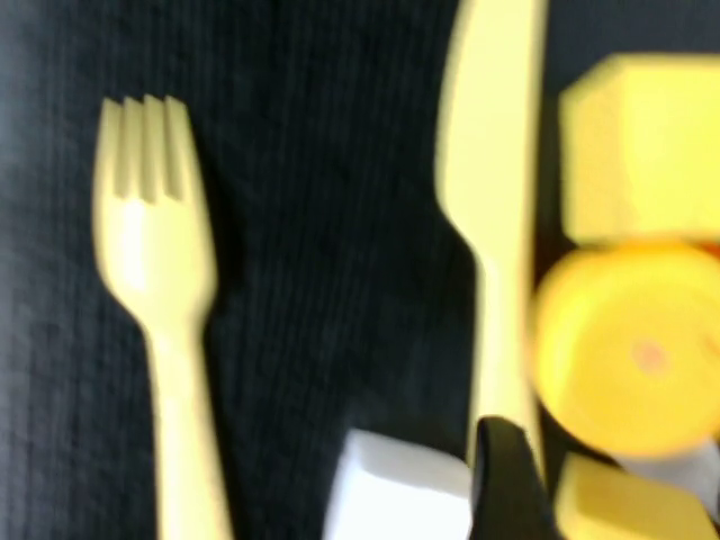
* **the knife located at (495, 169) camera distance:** 170 mm
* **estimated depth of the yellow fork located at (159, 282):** 164 mm
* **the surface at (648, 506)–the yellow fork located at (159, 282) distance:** 138 mm
